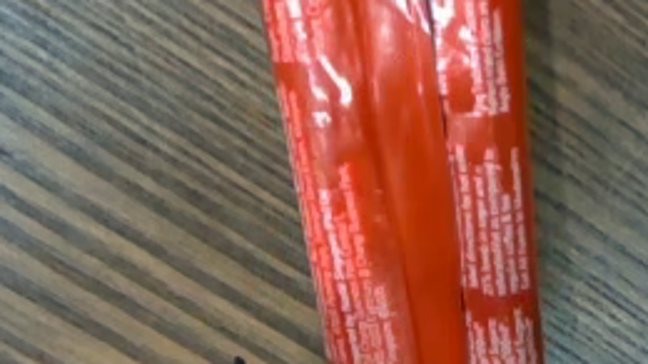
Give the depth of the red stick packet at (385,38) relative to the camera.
8.0 centimeters
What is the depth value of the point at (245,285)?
11.2 centimeters
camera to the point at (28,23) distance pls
10.1 centimeters
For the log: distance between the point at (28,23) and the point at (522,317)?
6.9 centimeters
